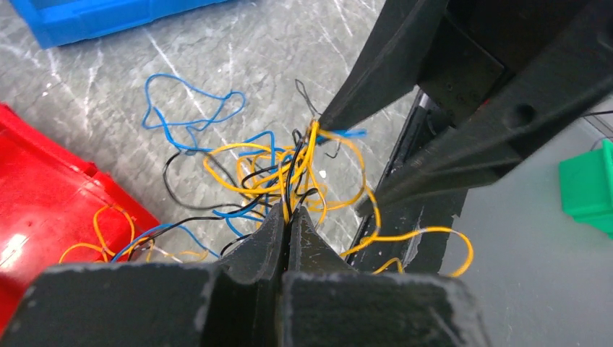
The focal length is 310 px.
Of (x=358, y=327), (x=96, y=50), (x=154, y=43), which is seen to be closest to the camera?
(x=358, y=327)

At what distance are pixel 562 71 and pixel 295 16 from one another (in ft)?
1.40

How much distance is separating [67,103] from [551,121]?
0.39 m

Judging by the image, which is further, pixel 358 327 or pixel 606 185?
pixel 606 185

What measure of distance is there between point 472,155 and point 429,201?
312 millimetres

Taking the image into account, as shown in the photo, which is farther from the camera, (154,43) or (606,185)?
(606,185)

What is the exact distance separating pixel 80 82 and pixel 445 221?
1.553 ft

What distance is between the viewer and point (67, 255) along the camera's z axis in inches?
10.78

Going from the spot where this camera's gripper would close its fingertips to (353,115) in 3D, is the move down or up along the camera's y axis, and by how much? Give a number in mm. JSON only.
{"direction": "up", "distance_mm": 50}

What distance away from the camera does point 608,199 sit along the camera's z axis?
47.1cm

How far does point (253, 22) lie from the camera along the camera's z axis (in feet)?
1.42

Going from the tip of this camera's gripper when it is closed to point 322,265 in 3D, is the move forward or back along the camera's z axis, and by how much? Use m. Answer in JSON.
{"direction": "back", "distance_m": 0.070}

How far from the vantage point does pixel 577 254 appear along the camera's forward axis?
1.679 feet

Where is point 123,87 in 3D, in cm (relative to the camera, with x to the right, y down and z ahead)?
(-20.0, -9.6, 34.0)

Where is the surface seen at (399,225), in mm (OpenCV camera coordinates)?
(122, 65, 407)

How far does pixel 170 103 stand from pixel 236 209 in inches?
5.61

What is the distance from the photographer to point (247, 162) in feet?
1.19

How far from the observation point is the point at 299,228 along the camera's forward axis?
0.360 ft

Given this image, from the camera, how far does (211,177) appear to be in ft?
1.12

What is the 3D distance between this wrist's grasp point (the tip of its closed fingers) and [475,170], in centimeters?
9.7

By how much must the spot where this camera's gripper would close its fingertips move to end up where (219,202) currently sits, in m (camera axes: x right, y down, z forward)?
(-0.087, 0.011, 0.188)

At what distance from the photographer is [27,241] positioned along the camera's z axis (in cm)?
26.7

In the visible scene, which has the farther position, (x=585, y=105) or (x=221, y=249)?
(x=221, y=249)

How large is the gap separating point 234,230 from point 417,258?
9.14 inches

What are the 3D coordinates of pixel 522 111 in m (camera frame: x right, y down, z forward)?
(0.078, -0.023, 0.112)

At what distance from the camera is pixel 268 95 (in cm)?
40.2

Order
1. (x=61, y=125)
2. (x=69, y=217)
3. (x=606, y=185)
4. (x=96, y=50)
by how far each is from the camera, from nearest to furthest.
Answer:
(x=69, y=217)
(x=61, y=125)
(x=96, y=50)
(x=606, y=185)
